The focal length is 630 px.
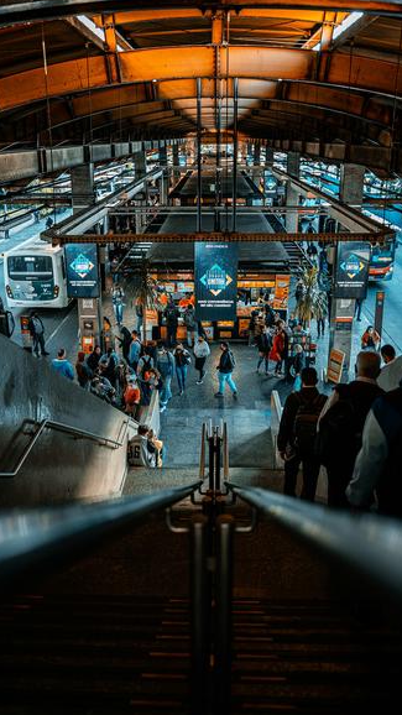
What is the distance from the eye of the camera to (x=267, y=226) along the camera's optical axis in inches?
686

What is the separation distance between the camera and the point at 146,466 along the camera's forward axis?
9365mm

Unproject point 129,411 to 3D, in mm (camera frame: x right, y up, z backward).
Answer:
(-1311, -983, -11462)

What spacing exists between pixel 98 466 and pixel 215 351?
11872 millimetres

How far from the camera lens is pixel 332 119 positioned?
13.4 meters

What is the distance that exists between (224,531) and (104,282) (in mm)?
18998

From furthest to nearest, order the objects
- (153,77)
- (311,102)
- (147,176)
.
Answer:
(147,176)
(311,102)
(153,77)

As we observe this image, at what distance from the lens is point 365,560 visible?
996 mm

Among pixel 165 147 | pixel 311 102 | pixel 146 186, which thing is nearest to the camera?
pixel 311 102

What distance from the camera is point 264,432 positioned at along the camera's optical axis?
12.6 m

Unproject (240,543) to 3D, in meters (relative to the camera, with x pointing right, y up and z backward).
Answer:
(0.30, -1.40, -4.74)

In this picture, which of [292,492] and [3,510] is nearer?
[3,510]

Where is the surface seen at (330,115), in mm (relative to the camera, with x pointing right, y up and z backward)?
(2733, 5089, -13228)

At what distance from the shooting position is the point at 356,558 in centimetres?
103

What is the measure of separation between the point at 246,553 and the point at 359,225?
659 centimetres

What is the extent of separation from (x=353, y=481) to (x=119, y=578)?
1631mm

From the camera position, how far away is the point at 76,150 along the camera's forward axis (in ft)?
35.4

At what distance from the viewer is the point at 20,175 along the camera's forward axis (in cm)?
786

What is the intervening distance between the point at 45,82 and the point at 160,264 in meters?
8.72

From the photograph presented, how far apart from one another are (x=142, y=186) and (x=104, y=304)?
649 centimetres

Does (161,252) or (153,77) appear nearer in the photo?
(153,77)

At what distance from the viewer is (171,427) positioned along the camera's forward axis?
13.2m

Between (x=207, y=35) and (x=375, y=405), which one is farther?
(x=207, y=35)
